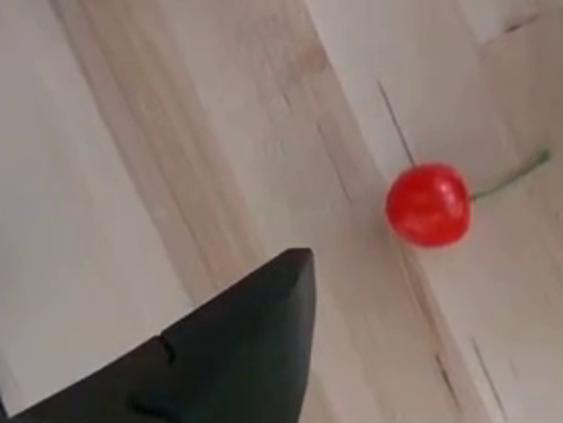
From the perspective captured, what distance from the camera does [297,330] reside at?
0.095 meters

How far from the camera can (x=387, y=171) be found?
0.693ft

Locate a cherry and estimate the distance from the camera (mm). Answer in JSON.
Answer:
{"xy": [429, 204], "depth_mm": 191}

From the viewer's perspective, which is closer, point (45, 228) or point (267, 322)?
point (267, 322)

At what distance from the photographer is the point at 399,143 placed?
0.210 meters

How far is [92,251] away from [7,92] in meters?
0.060

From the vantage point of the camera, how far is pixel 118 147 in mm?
230

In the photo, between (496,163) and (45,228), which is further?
(45,228)

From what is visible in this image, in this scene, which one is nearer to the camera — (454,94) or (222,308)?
(222,308)

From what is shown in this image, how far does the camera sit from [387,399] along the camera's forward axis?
0.694 ft

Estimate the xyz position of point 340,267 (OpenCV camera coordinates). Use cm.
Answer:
(1.9, 1.8, 21.5)

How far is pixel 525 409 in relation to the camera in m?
0.202

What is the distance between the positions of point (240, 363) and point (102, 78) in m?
0.176

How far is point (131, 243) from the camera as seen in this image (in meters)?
0.229

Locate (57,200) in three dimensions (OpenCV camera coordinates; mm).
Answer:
(-70, -4, 234)

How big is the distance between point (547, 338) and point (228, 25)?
145 millimetres

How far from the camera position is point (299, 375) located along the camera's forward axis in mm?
98

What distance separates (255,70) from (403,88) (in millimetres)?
49
